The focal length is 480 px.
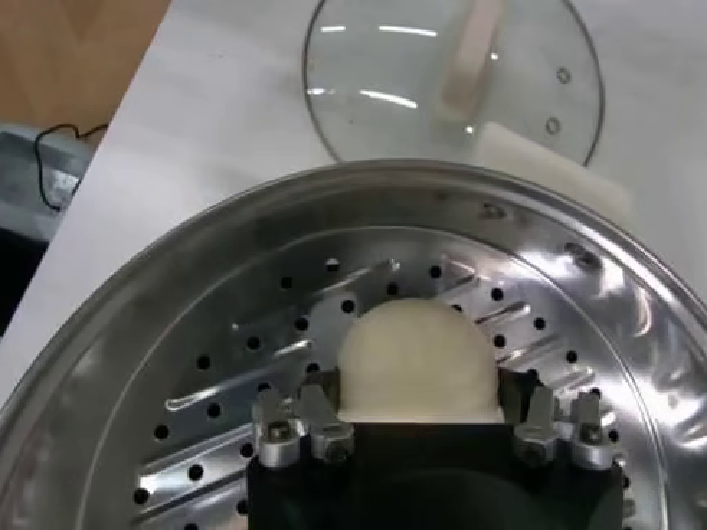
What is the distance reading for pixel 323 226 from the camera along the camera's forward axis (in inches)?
8.43

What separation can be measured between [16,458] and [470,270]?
0.202 meters

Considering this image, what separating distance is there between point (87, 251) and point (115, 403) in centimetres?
22.8

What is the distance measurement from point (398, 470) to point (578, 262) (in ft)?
0.410

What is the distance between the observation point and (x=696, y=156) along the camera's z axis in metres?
0.441

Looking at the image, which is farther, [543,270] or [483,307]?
[483,307]

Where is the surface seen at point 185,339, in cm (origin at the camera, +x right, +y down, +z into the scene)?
(-7.4, 3.3, 21.8)

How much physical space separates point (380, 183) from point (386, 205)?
1.7 cm

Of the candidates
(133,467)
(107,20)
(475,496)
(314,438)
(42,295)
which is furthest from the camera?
(107,20)

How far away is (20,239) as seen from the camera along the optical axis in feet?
2.747

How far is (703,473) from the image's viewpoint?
0.185 metres

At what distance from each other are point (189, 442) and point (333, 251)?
0.357 ft

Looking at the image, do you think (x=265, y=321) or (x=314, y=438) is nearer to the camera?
(x=314, y=438)

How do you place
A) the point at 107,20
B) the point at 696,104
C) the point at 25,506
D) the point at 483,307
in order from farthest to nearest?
the point at 107,20, the point at 696,104, the point at 483,307, the point at 25,506

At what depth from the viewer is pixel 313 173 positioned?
187 millimetres

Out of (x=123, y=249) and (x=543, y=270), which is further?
(x=123, y=249)

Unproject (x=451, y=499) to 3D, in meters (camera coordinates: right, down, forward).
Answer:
(0.027, 0.064, 0.127)

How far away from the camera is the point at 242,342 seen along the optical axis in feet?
0.759

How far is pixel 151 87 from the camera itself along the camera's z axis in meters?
0.423

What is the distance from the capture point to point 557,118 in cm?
43.8

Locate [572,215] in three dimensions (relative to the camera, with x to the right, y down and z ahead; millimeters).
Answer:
(99, -22, 208)

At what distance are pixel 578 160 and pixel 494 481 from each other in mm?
375

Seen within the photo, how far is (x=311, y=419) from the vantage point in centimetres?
15.8
